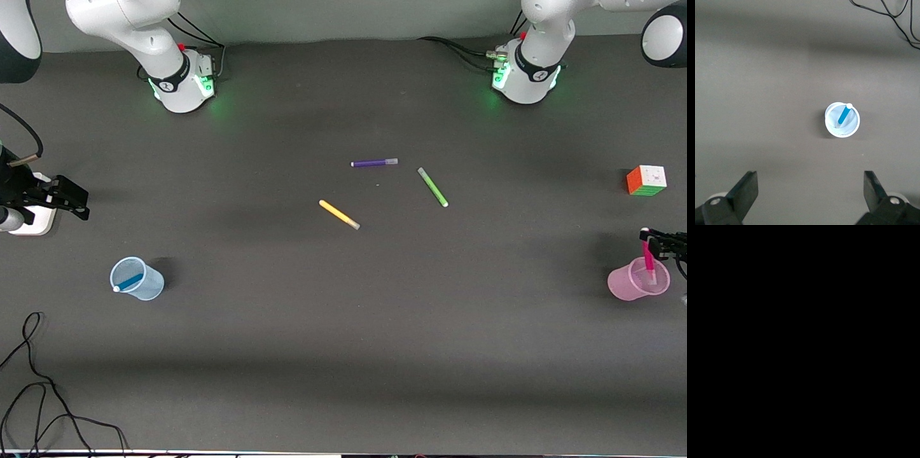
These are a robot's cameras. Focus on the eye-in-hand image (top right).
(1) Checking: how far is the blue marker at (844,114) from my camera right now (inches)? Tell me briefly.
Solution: The depth of the blue marker at (844,114) is 18.9 inches.
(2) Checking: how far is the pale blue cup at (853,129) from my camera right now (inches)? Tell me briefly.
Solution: The depth of the pale blue cup at (853,129) is 18.9 inches.
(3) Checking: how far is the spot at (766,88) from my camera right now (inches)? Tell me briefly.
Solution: The depth of the spot at (766,88) is 22.5 inches.
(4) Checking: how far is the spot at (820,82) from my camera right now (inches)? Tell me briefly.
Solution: The depth of the spot at (820,82) is 22.1 inches.
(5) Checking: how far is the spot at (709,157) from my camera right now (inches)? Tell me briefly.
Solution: The depth of the spot at (709,157) is 23.4 inches.
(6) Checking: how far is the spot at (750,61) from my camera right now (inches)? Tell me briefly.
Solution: The depth of the spot at (750,61) is 22.3 inches.
